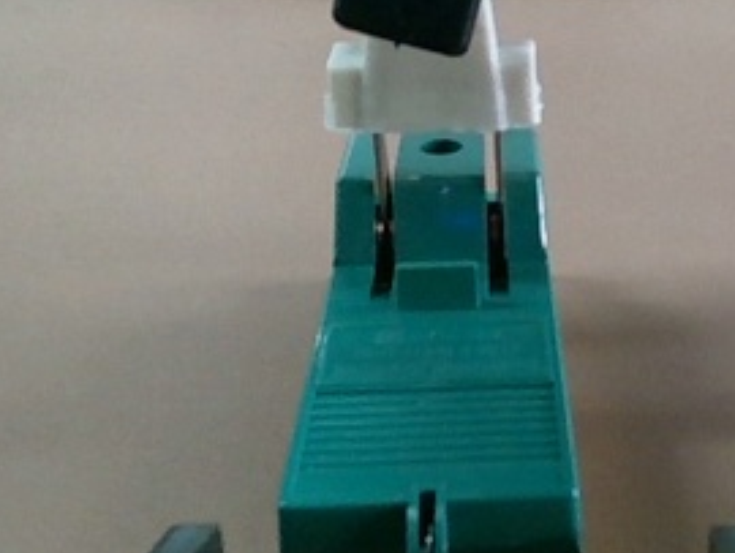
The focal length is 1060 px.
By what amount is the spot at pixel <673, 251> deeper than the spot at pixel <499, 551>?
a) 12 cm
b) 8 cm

a) 12 cm

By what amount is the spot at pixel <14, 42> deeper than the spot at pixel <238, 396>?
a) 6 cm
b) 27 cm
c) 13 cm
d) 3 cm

b) 27 cm

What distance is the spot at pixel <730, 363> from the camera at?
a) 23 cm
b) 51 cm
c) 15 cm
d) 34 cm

a) 23 cm

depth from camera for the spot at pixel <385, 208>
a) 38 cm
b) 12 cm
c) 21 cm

c) 21 cm

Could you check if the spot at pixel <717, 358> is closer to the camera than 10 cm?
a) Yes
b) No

b) No

